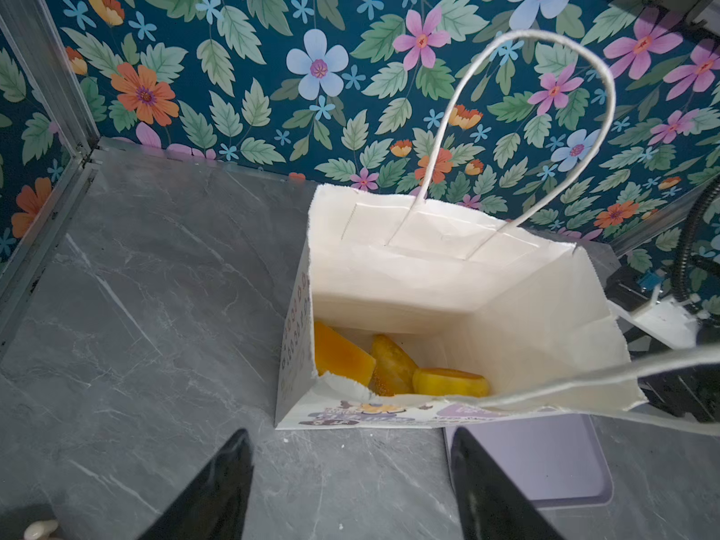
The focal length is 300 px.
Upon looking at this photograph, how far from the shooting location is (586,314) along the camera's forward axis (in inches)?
9.02

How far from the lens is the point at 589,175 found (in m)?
0.64

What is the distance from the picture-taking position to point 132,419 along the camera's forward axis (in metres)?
0.32

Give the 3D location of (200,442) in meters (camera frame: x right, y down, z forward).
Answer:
(-0.176, 0.177, 0.326)

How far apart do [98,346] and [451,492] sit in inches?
17.90

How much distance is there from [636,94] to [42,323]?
887 mm

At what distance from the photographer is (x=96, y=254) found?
0.39 meters

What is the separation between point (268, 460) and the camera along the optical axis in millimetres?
337

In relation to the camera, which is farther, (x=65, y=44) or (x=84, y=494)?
(x=65, y=44)

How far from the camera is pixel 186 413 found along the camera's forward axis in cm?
33.5

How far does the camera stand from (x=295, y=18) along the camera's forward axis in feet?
1.28

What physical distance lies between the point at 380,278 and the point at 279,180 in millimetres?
360

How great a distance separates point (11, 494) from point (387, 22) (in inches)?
24.52

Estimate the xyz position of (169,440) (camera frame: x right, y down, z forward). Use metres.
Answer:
(-0.204, 0.171, 0.318)

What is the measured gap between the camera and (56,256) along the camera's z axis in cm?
37.0

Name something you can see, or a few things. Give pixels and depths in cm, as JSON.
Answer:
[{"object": "white paper bag", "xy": [453, 280], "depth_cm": 28.7}]

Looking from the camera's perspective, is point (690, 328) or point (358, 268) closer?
point (358, 268)
